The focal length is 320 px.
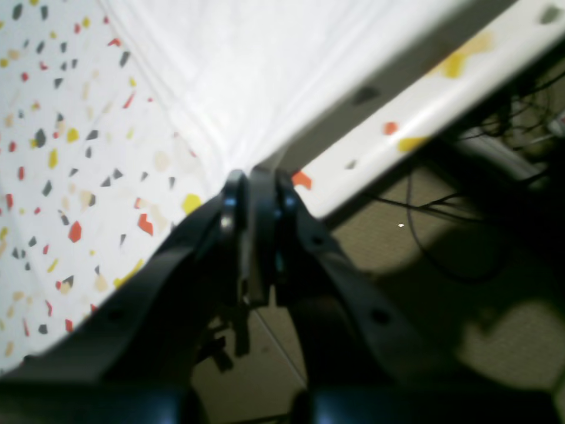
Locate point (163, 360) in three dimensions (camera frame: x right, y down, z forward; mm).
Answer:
(-26, 32, 67)

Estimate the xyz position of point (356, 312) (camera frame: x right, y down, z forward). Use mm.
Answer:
(15, 20, 65)

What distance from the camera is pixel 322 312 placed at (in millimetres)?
79

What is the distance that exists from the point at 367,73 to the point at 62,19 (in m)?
0.225

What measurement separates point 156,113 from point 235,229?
0.119 m

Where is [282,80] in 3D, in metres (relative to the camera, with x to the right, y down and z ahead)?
(0.000, -0.058, 0.141)

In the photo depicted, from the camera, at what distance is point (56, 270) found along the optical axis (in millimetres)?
207

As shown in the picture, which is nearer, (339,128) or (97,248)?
(339,128)

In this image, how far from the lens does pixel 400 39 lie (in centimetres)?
11.9

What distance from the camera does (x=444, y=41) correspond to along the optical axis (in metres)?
0.122

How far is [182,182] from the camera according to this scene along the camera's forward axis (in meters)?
0.168

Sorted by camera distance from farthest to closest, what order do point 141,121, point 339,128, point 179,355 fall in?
point 141,121 > point 339,128 > point 179,355

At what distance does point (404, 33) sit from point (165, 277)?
11.6cm

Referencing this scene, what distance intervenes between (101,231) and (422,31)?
19.4cm

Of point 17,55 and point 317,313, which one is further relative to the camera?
point 17,55

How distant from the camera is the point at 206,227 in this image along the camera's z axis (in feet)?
0.294

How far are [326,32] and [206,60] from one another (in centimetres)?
6.4

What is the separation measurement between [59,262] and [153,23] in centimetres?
16.5

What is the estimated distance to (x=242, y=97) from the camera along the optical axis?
0.491ft

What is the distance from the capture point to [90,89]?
200mm

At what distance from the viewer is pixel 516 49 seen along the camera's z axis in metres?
0.118

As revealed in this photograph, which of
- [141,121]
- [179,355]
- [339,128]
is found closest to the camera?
[179,355]
